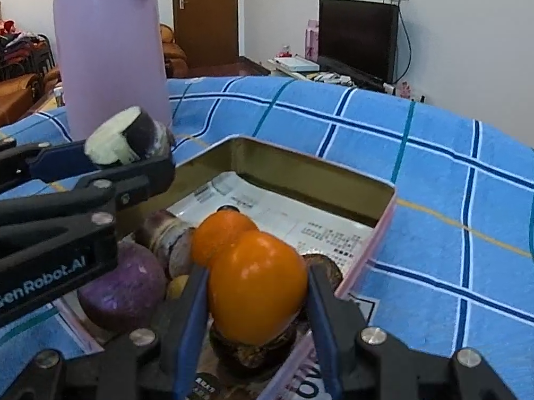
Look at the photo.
A gripper closing on the orange located at x=257, y=281 needs an opening of about 3 centimetres.
